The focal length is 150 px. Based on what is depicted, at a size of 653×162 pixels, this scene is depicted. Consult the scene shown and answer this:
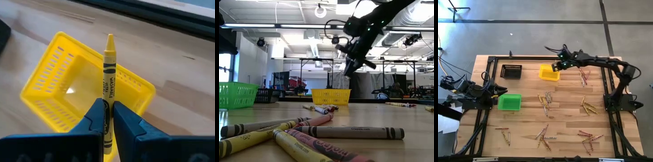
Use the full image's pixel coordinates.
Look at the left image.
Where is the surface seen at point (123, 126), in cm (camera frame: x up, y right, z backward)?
(-2.3, 0.8, -7.4)

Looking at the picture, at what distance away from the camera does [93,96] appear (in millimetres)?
230

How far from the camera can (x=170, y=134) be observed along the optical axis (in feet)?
0.659

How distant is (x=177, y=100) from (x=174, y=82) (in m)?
0.024

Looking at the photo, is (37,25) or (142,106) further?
(37,25)

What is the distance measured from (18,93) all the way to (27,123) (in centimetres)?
6.2

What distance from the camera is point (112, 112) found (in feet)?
0.322

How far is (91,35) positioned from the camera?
0.824ft

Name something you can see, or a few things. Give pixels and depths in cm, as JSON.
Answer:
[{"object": "yellow crayon", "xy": [108, 77], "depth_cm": 9.4}]

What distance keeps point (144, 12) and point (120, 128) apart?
198mm

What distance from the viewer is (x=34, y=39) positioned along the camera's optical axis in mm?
281

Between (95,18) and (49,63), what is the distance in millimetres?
114

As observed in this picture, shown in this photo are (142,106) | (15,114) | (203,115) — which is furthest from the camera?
(15,114)

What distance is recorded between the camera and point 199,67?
0.205 metres

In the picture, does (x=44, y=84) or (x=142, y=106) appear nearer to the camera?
(x=142, y=106)

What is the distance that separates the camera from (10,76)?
282 millimetres

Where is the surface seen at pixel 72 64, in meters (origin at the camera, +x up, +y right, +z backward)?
(0.028, -0.060, -0.245)

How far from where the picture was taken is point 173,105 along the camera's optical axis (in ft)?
0.673
